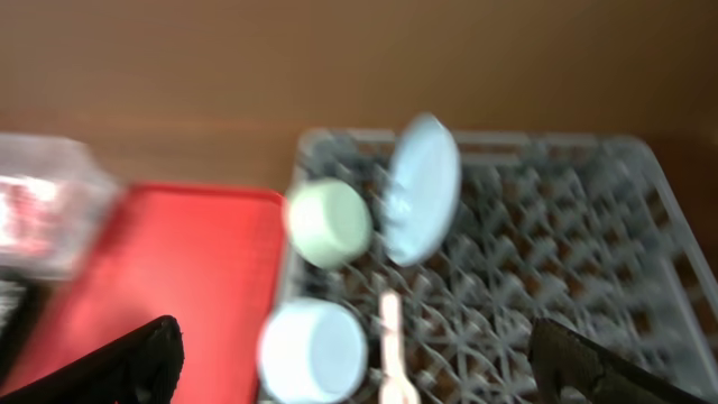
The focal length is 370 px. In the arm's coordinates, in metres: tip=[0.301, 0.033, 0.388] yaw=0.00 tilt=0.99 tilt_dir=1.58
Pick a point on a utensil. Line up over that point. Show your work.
Utensil: pixel (392, 343)
Going straight down, the gripper lands: below the image
Error right in the image ≈ 0.038 m
Error up in the image ≈ 0.067 m
Image right, in the arm's axes = (cos(yaw), sin(yaw)) = (cos(0.00), sin(0.00)) = (1.000, 0.000)
Image up, in the arm's axes = (-sin(yaw), cos(yaw)) = (0.000, 1.000)
Move = error right × image right + error up × image up = 0.038 × (1.000, 0.000) + 0.067 × (0.000, 1.000) = (0.038, 0.067) m
Goal = tip + move = (0.301, 0.033) + (0.038, 0.067) = (0.339, 0.100) m
Length of the move = √(0.038² + 0.067²) = 0.077 m
Lined up before the move (within 0.02 m)? 0.077 ≥ 0.02, so no
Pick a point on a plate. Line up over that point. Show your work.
Plate: pixel (421, 184)
Going straight down, the gripper lands: below the image
Error right in the image ≈ 0.078 m
Error up in the image ≈ 0.246 m
Image right, in the arm's axes = (cos(yaw), sin(yaw)) = (cos(0.00), sin(0.00)) = (1.000, 0.000)
Image up, in the arm's axes = (-sin(yaw), cos(yaw)) = (0.000, 1.000)
Move = error right × image right + error up × image up = 0.078 × (1.000, 0.000) + 0.246 × (0.000, 1.000) = (0.078, 0.246) m
Goal = tip + move = (0.301, 0.033) + (0.078, 0.246) = (0.379, 0.279) m
Length of the move = √(0.078² + 0.246²) = 0.258 m
Lined up before the move (within 0.02 m)? 0.258 ≥ 0.02, so no
